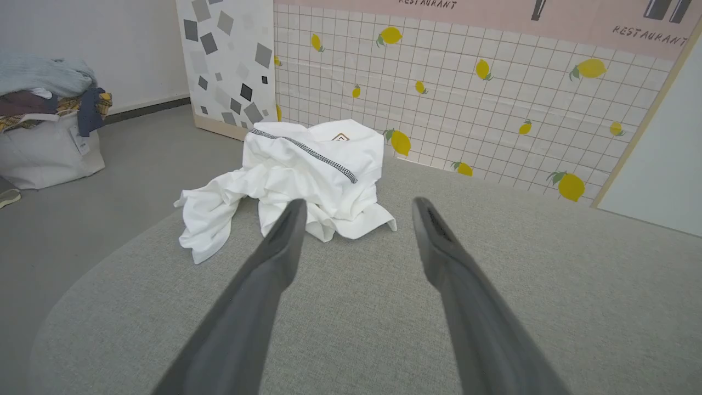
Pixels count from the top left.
**Question:** Which of the spot at pixel (519, 308) and the spot at pixel (538, 207) is at the front, depth-wise? Answer in JSON.
**Answer:** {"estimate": "spot at pixel (519, 308)"}

**Question:** Say whether the spot at pixel (71, 88) sits closer to the lens than the spot at pixel (521, 250) does. Answer in JSON.
**Answer:** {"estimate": false}

**Question:** How far does the spot at pixel (211, 297) lie from the point of view of this shot? [centimetres] Round it. Answer in JSON.
**Answer:** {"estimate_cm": 25}

**Question:** Camera-to-spot at pixel (328, 340) range? [centimetres] Round it. Answer in JSON.
**Answer:** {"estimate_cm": 22}

**Question:** The spot at pixel (499, 95): less than 150 cm from camera? Answer in JSON.
**Answer:** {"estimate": true}

